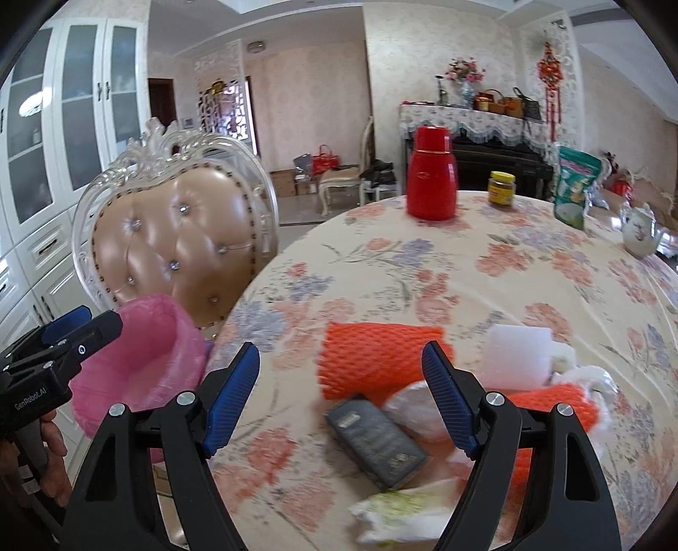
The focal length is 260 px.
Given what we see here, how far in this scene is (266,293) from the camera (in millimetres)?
408

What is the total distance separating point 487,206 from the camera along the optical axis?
70.3 cm

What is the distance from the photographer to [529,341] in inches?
7.40

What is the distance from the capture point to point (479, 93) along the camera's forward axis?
1836 millimetres

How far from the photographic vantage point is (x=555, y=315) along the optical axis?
297 millimetres

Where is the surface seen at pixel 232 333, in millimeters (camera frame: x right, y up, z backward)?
(-149, -73, -334)

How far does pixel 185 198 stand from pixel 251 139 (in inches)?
123.49

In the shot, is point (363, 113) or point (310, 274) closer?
point (310, 274)

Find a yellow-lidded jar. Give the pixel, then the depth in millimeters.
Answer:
(502, 189), 648 millimeters

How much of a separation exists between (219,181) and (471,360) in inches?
22.94

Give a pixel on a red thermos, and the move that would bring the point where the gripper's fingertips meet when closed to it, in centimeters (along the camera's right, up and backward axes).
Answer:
[432, 178], offset (21.9, 28.0, -43.7)

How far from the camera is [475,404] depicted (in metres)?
0.07

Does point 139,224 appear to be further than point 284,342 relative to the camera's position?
Yes

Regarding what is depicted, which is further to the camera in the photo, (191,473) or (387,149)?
(387,149)

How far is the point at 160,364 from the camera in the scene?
383 mm

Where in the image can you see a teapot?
(640, 231)

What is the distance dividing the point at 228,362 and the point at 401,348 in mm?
210

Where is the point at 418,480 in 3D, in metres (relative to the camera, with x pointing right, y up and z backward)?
(0.064, -0.163, -0.161)

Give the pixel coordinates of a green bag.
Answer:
[576, 187]

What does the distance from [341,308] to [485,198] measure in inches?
28.04

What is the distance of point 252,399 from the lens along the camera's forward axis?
0.25 m
